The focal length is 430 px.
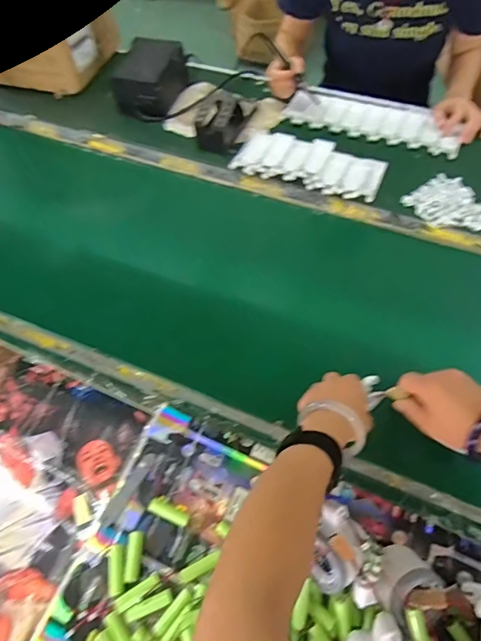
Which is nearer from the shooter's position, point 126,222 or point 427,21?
point 126,222

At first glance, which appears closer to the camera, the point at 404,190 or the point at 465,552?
the point at 465,552

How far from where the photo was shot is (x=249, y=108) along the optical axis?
0.94 meters

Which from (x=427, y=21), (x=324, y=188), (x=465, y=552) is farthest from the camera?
(x=427, y=21)

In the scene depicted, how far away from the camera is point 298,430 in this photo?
42.4 centimetres

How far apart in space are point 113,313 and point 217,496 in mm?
375

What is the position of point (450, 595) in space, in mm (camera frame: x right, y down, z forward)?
(195, 256, 404)

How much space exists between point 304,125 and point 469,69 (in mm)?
482

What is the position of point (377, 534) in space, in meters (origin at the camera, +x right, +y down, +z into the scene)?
(0.154, 0.240, 0.488)

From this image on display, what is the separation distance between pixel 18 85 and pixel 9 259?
0.49 m

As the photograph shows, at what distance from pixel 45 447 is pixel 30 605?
176 millimetres

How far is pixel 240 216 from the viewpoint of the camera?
80.7 centimetres

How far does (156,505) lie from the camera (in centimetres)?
51.8

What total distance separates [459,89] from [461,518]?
1.05m

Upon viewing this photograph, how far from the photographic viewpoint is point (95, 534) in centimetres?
50.7

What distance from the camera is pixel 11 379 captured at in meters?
0.62

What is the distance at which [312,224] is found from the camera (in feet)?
2.58

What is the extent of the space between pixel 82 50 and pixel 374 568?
1.13 meters

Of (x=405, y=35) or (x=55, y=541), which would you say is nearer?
(x=55, y=541)

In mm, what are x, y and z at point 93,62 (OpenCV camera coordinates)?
(-351, -618, 1039)

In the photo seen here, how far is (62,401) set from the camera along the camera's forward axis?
60.4 cm

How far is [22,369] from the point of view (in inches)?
24.91

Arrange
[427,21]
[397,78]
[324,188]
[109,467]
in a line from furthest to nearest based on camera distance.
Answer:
[397,78], [427,21], [324,188], [109,467]
